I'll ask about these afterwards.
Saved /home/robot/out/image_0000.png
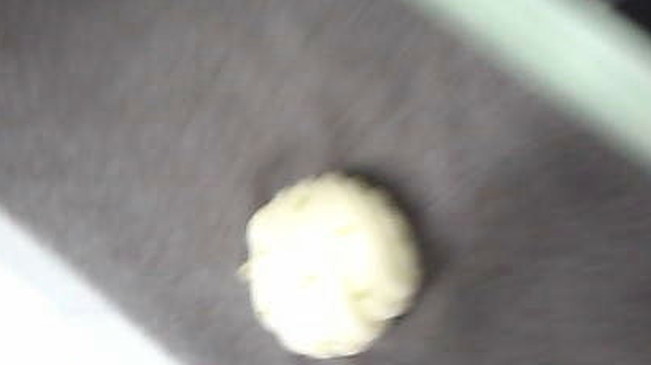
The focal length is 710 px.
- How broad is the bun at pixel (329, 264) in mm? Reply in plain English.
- Measured across, the bun at pixel (329, 264) comes to 55 mm.
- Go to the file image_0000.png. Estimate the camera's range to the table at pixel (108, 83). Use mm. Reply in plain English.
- In camera coordinates, the table at pixel (108, 83) has a depth of 256 mm.
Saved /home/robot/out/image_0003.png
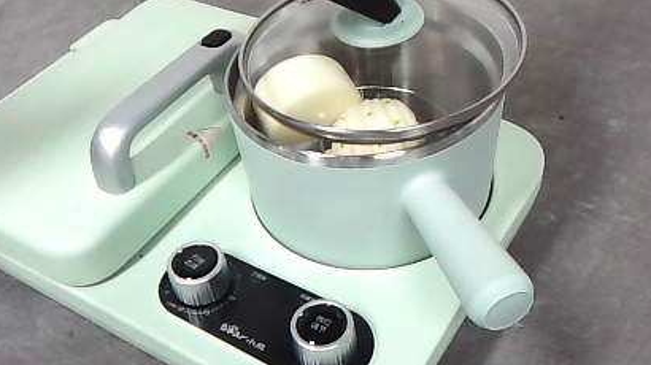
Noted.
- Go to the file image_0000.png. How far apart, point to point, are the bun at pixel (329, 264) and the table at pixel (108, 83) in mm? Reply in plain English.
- Going straight from the bun at pixel (329, 264) to the table at pixel (108, 83) covers 110 mm.
